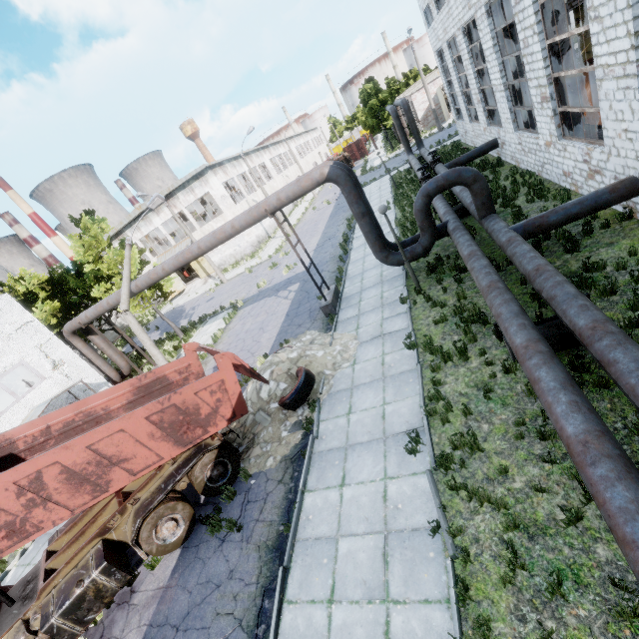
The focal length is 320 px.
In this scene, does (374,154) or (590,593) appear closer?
(590,593)

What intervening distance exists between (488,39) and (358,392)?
639 inches

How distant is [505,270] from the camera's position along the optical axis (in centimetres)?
1012

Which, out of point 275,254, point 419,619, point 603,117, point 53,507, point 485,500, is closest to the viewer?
point 419,619

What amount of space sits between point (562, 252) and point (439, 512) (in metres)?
8.32

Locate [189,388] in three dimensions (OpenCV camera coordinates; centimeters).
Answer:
(-316, 168, 775)

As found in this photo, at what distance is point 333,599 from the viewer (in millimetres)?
5391

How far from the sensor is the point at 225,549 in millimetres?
7293

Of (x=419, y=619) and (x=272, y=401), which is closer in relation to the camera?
(x=419, y=619)

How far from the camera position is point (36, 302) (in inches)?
806

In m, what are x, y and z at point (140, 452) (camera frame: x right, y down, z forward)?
(-4.02, 2.99, 7.17)

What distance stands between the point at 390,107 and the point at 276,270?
675 inches

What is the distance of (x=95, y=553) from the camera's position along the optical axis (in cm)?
712

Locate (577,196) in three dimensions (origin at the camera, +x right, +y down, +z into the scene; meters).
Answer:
(9.17, -4.38, 11.35)

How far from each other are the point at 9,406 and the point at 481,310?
19.4 metres

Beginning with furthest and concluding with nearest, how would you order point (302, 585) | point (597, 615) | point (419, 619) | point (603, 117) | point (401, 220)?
point (401, 220) > point (603, 117) > point (302, 585) > point (419, 619) > point (597, 615)

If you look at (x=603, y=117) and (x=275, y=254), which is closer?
(x=603, y=117)

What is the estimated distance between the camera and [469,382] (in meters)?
7.44

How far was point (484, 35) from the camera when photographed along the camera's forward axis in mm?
14102

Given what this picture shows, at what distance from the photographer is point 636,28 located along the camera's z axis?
6.61 meters

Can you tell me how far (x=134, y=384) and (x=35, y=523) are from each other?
4.07 meters

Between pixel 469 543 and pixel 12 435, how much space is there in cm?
1058

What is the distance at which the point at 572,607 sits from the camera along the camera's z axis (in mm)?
3990
